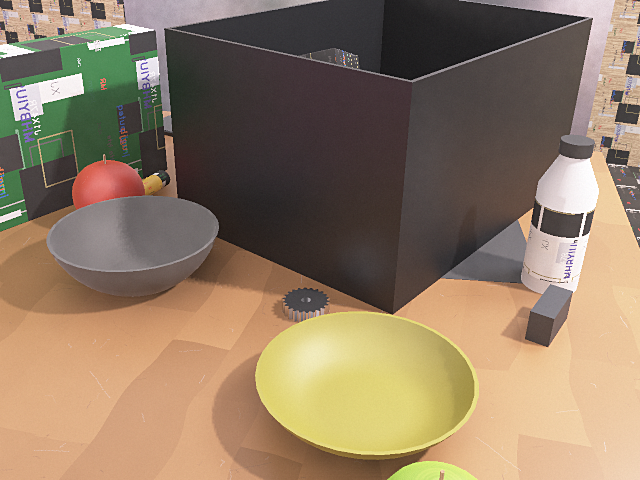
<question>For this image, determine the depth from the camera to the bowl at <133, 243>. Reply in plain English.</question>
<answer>The camera is 739 mm from the bowl at <133, 243>.</answer>
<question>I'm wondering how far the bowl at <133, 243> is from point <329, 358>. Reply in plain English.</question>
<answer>I get 280 mm.</answer>
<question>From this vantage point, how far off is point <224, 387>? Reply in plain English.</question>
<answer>554 mm from the camera.</answer>
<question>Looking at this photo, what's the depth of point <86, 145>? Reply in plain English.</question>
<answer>836 mm from the camera.</answer>
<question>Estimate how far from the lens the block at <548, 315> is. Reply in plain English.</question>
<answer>It's about 602 mm away.</answer>
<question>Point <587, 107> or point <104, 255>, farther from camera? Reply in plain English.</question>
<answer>Point <587, 107> lies farther out.</answer>
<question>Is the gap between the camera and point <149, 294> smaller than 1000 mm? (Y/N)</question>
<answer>Y</answer>
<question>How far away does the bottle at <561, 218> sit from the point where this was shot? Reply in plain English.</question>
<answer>Roughly 649 mm from the viewpoint.</answer>
